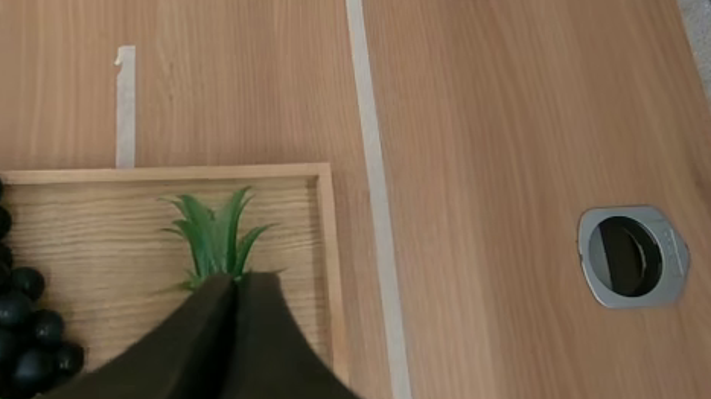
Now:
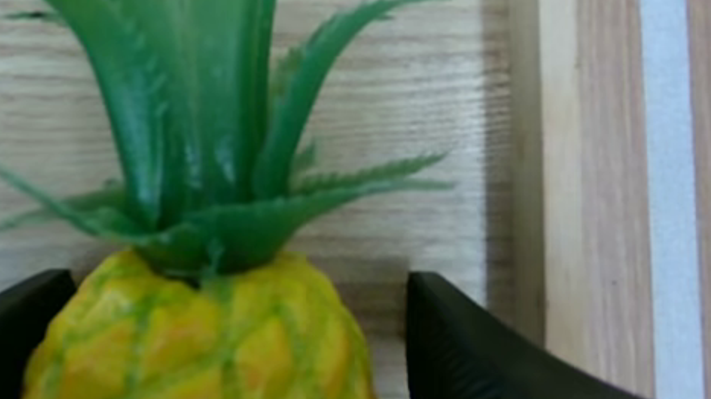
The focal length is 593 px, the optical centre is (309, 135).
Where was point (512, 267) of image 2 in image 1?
[325, 308]
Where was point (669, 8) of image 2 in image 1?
[382, 210]
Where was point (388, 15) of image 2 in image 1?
[276, 221]
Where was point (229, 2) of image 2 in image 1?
[225, 228]
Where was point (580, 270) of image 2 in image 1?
[341, 303]
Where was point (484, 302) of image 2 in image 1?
[316, 321]
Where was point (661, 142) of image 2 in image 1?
[382, 260]
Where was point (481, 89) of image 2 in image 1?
[310, 244]
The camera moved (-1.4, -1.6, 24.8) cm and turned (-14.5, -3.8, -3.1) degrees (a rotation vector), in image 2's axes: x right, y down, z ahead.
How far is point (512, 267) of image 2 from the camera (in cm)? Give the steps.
In image 1: (325, 308)
Lens distortion: small
Corrected for the turn = (325, 308) rotated by (14.5, 3.8, 3.1) degrees = (358, 155)
Disparity in x = 358 − 512 = -154 px
Pixels from centre = 358 − 309 = 49 px
Depth = (focal length × move right − pixels from centre × move ahead) / disparity = (593 × (-1.4) − 49 × 24.8) / (-154) = (-830.2 − 1215.2) / (-154) = -2045.4 / (-154) = 13.3 cm
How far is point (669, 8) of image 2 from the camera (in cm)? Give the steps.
In image 1: (382, 210)
Lens distortion: small
Corrected for the turn = (382, 210) rotated by (14.5, 3.8, 3.1) degrees = (422, 64)
Disparity in x = 422 − 669 = -247 px
Pixels from centre = 422 − 309 = 113 px
Depth = (focal length × move right − pixels from centre × move ahead) / disparity = (593 × (-1.4) − 113 × 24.8) / (-247) = (-830.2 − 2802.4) / (-247) = -3632.6 / (-247) = 14.7 cm
